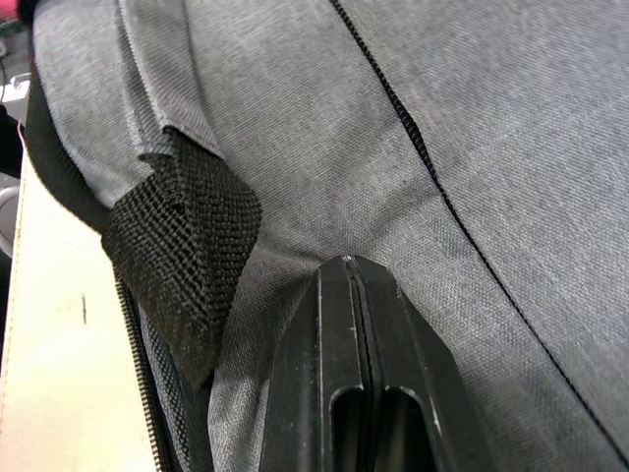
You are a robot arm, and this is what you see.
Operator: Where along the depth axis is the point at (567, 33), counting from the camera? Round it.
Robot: 9 cm
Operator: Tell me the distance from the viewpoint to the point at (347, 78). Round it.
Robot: 10 cm
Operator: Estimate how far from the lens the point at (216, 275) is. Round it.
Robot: 7 cm
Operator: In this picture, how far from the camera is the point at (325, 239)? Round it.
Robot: 10 cm
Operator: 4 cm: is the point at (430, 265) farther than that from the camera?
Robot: Yes
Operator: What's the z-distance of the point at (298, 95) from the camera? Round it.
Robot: 10 cm
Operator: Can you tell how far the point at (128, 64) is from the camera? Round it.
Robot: 9 cm
